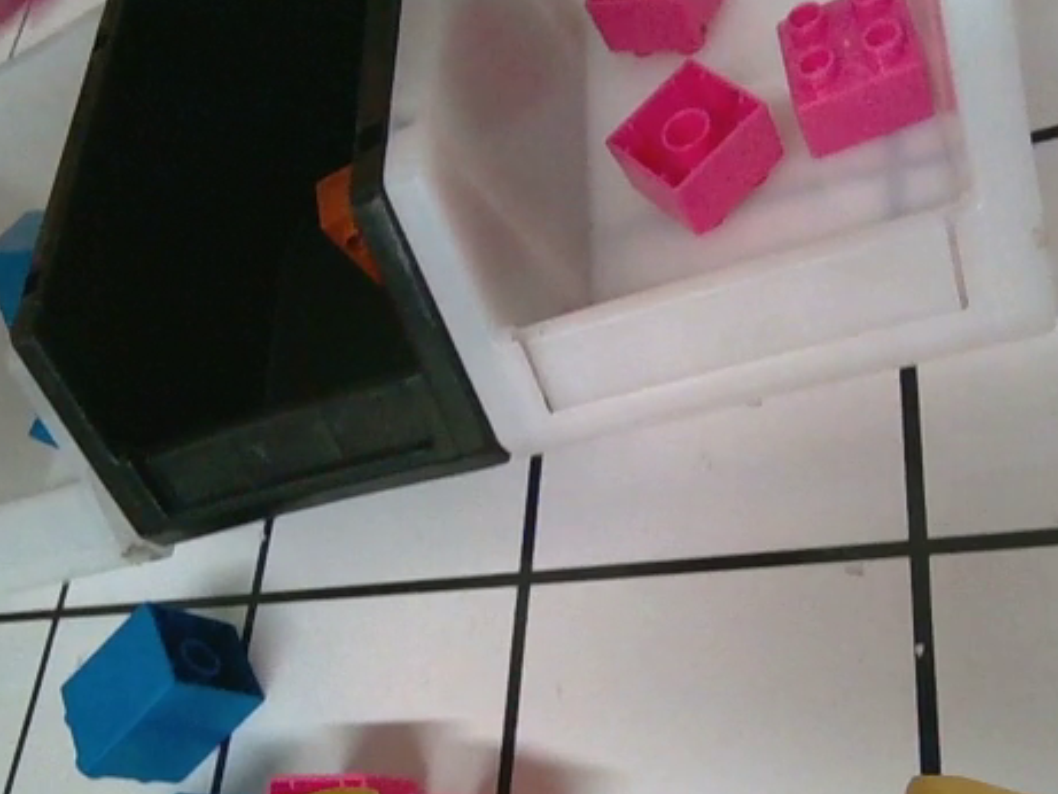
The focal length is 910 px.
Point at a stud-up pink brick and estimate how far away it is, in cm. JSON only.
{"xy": [852, 47], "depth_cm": 22.2}
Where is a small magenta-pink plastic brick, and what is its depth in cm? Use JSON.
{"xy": [698, 145], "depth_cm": 22.9}
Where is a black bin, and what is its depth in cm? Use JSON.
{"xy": [235, 379], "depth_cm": 29.0}
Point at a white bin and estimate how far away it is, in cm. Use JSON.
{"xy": [887, 253], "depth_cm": 17.4}
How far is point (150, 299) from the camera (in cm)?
26.6
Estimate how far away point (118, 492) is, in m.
0.251
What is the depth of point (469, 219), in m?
0.196
